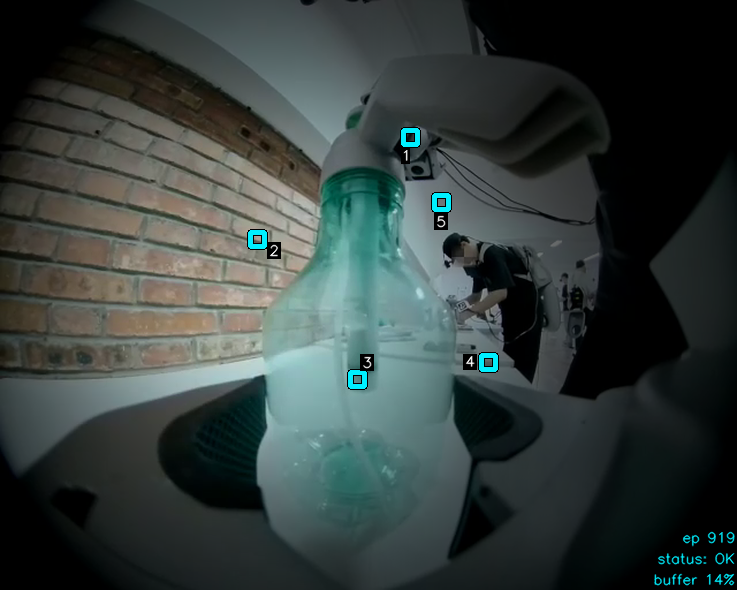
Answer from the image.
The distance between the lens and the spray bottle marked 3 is 0.087 metres.
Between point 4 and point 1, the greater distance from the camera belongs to point 4.
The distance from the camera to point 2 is 0.412 metres.
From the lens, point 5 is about 2.788 metres away.
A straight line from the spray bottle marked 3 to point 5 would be 3.481 metres long.
